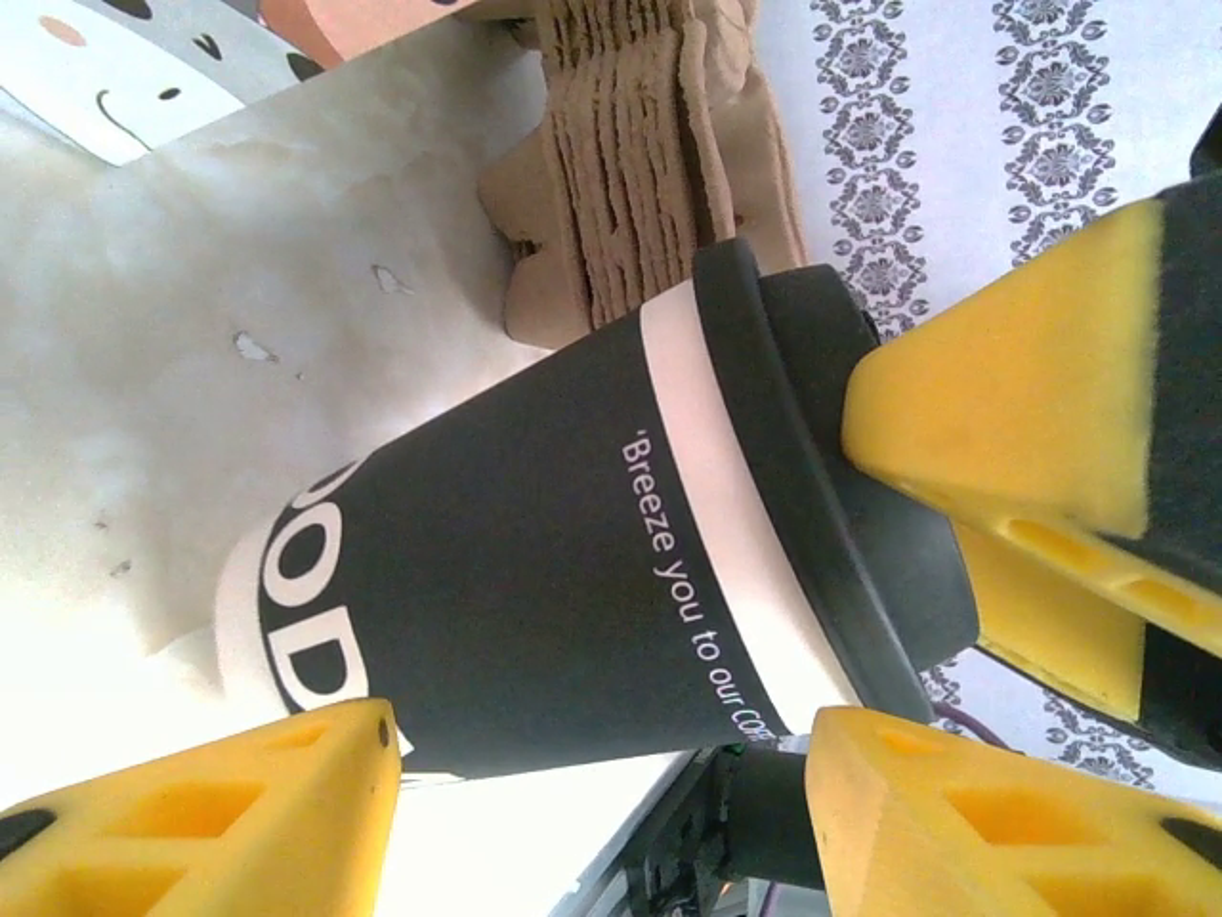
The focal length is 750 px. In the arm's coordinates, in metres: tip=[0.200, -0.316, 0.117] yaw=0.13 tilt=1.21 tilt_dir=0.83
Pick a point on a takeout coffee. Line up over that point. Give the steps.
Takeout coffee: at (554, 554)
Spot straight below the gripper: (108, 693)
Gap right in the picture ≈ 0.004 m
Gap up in the picture ≈ 0.024 m
Picture right, in the arm's axes = (cos(yaw), sin(yaw)) = (cos(0.13), sin(0.13)) = (0.992, 0.130)
Picture up, in the arm's axes = (-sin(yaw), cos(yaw)) = (-0.130, 0.992)
Move = gap right × picture right + gap up × picture up = 0.004 × (0.992, 0.130) + 0.024 × (-0.130, 0.992) = (0.001, 0.024) m
Target = tip + move = (0.200, -0.316) + (0.001, 0.024) = (0.201, -0.292) m
Length of the move = √(0.001² + 0.024²) = 0.024 m
Lined up to begin with (within 0.02 m)? 0.024 ≥ 0.02, so no
